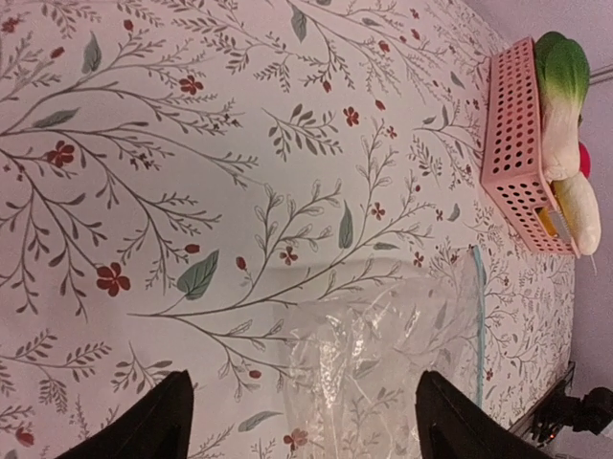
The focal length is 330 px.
How far off is the spot at pixel (157, 234) from whoever took this picture? Measure in centimetres. Leave out the unit. 17.0
depth of the spot at pixel (94, 360)
Measure in centimetres. Leave out the unit. 14.3
what depth is the spot at pixel (58, 301) at
Measure in centimetres. Leave out the unit. 13.7
Need depth of the spot at pixel (92, 336) from the camera. Measure in centimetres. Leave out the unit. 14.4
For this image, determine the depth of the spot at pixel (540, 254). Measure in centimetres. Leave out the unit. 44.8
